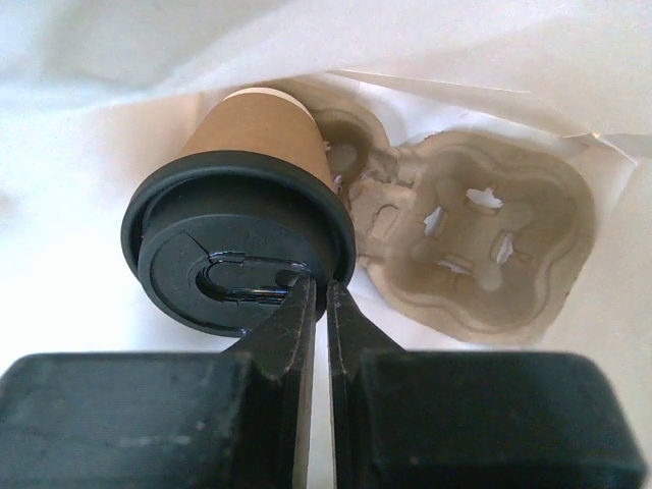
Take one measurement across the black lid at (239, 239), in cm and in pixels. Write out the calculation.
True size ≈ 8.5 cm
Edge pixels: (130, 266), (347, 213)
Size in the image = √((347 - 130)² + (266 - 213)²) = 223 px
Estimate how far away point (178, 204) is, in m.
0.134
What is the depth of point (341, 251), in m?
0.153
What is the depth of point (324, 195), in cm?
14.0
